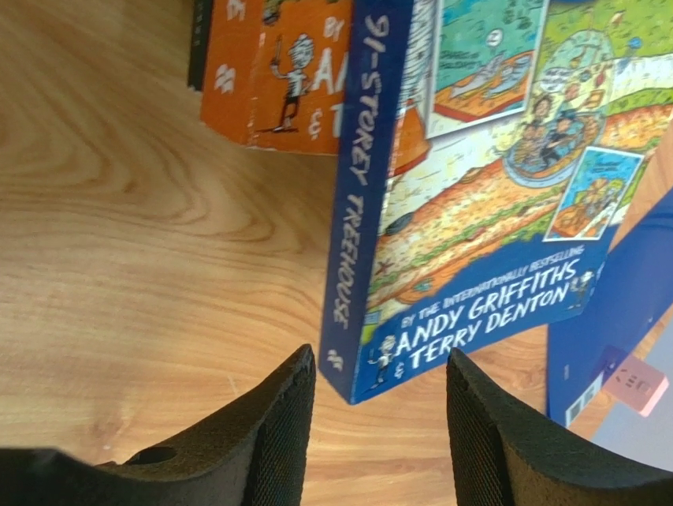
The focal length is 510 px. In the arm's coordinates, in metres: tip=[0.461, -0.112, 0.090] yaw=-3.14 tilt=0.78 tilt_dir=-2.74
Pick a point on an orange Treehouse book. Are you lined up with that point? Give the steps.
Orange Treehouse book: pixel (300, 60)
Going straight down, the gripper lands at: (245, 253)
Offset right in the image ≈ -0.004 m
Offset up in the image ≈ 0.076 m
Image right, in the arm's axes = (cos(yaw), sin(yaw)) = (cos(-3.14), sin(-3.14)) = (-1.000, -0.002)
Image up, in the arm's axes = (-sin(yaw), cos(yaw)) = (0.002, -1.000)
Move = offset right * image right + offset up * image up = -0.004 * (-1.000, -0.002) + 0.076 * (0.002, -1.000) = (0.004, -0.076) m
New position = tip + move = (0.461, -0.112) + (0.004, -0.076) = (0.465, -0.188) m
Distance to move = sqrt(0.004^2 + (-0.076)^2) = 0.076 m
Lined up (within 0.02 m)? 0.076 >= 0.02, so no
